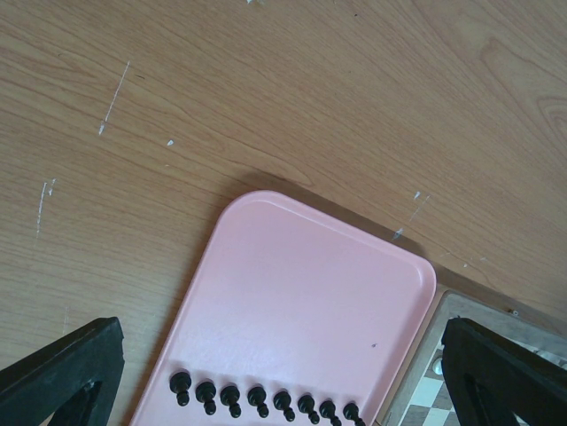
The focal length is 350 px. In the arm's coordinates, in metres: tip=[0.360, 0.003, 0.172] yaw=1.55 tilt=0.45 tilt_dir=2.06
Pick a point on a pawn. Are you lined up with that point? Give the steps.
Pawn: pixel (282, 399)
Going straight down, the gripper lands at: (192, 219)
Gap right in the image: about 0.063 m
Gap up in the image: about -0.162 m
Image right, in the arm's axes = (cos(yaw), sin(yaw)) = (cos(1.55), sin(1.55)) = (0.021, 1.000)
Image up, in the arm's axes = (-sin(yaw), cos(yaw)) = (-1.000, 0.021)
Move = gap right * image right + gap up * image up = 0.063 * (0.021, 1.000) + (-0.162) * (-1.000, 0.021) = (0.163, 0.060) m
Goal = tip + move = (0.360, 0.003) + (0.163, 0.060) = (0.523, 0.063) m
Length of the move = sqrt(0.163^2 + 0.060^2) = 0.174 m
Lined up (within 0.02 m)? 0.174 >= 0.02, so no
